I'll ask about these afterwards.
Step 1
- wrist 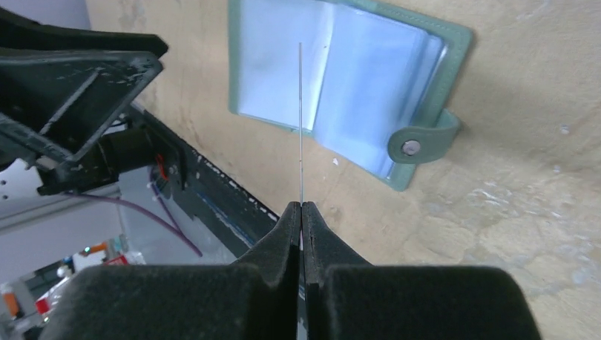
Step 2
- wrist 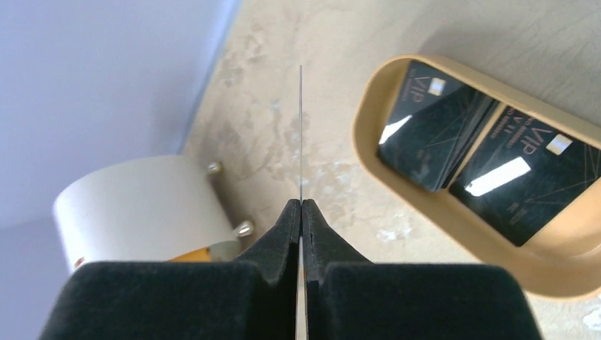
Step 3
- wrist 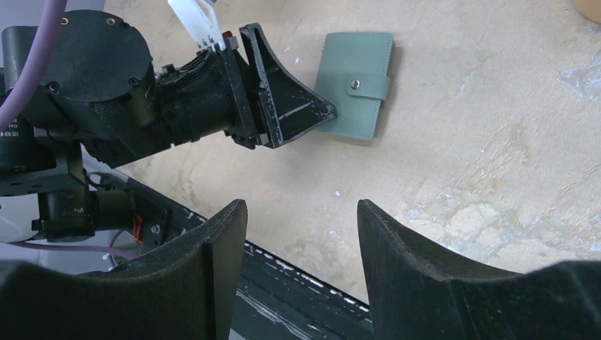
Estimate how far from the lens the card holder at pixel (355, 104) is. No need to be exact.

0.32 m

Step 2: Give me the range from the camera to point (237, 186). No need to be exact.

0.55 m

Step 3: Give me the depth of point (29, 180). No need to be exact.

0.22 m

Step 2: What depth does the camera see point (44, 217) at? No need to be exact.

0.74 m

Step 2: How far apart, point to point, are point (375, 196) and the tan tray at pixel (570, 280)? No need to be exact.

0.17 m

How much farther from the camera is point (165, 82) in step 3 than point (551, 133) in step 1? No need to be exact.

0.10 m

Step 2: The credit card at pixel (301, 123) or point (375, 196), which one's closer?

Point (375, 196)

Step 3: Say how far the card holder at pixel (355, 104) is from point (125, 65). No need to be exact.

0.21 m

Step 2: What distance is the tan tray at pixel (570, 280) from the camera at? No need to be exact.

0.19 m

